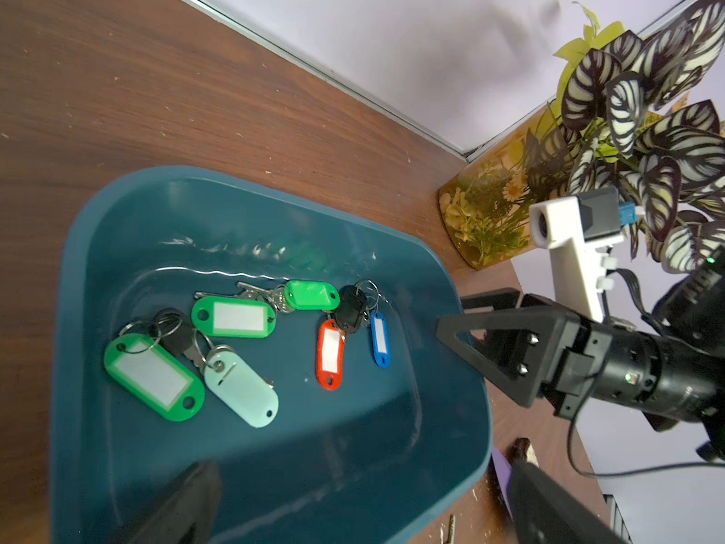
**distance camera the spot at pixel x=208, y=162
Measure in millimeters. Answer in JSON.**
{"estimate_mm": 222}

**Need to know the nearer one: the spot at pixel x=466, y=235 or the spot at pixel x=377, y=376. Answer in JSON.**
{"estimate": "spot at pixel x=377, y=376"}

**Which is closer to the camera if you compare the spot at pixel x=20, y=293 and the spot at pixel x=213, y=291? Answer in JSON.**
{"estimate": "spot at pixel x=20, y=293"}

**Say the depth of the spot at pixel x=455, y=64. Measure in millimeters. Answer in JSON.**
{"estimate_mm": 460}

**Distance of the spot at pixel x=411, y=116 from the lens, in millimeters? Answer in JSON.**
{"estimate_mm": 528}

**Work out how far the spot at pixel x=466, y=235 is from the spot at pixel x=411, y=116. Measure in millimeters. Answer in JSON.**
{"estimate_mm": 218}

